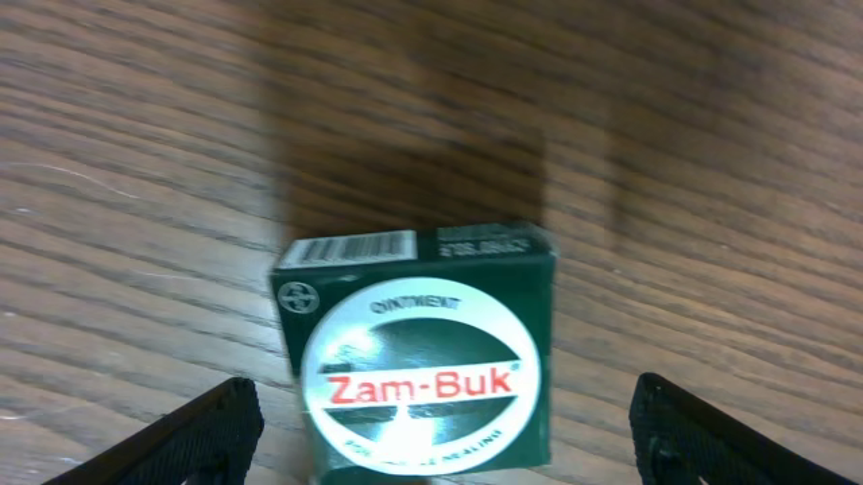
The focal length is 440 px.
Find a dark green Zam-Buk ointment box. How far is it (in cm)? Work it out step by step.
Position in the image: (414, 309)
Edges: (291, 366), (549, 342)
Size in the image = √((549 − 291)² + (366 − 342)²) = 259 px
True size ≈ 6.0 cm
Depth = focal length × true size / size in the image = 440 × 6.0 / 259 = 10.2 cm
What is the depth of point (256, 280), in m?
0.123
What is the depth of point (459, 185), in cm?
11.6
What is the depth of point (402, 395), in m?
0.103
